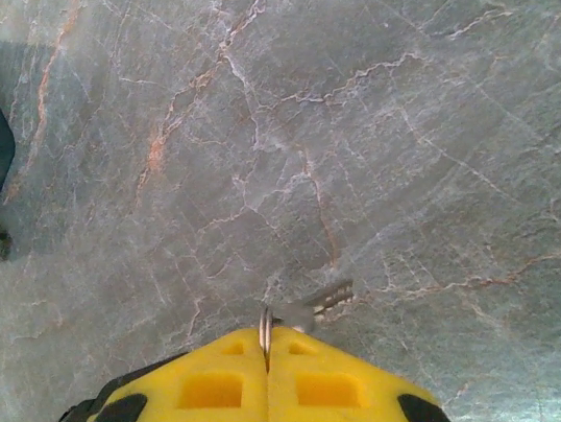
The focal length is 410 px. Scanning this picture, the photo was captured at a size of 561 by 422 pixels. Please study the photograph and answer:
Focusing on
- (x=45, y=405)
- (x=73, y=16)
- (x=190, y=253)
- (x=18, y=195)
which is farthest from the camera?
(x=45, y=405)

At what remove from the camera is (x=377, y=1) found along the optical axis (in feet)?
0.40

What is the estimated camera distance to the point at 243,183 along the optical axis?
0.536ft

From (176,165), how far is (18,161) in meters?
0.17

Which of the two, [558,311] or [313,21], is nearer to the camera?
[558,311]

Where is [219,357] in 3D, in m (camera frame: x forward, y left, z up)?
(0.076, 0.011, -0.027)

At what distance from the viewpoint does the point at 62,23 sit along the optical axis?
22.3 cm

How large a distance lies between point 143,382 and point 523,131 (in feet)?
0.35

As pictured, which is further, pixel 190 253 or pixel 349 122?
pixel 190 253

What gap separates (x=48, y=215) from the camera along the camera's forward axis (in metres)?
0.26

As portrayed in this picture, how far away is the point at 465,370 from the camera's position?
4.90 inches

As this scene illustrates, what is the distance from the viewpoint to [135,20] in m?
0.19

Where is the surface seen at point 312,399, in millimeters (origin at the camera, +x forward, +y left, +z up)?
(75, -6, -34)

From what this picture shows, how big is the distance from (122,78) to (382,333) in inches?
6.55

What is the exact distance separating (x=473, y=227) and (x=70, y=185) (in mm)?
221

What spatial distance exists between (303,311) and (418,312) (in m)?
0.04

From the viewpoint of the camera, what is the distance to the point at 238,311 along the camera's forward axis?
0.18m

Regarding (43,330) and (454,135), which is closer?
(454,135)

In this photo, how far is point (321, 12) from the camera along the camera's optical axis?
0.13m

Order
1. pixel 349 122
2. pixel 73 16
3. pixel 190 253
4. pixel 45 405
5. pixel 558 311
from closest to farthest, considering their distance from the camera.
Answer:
pixel 558 311
pixel 349 122
pixel 190 253
pixel 73 16
pixel 45 405

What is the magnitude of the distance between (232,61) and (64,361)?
24.1cm

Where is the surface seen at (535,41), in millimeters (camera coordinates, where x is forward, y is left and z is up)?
(102, -64, 43)

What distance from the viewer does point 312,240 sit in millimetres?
149
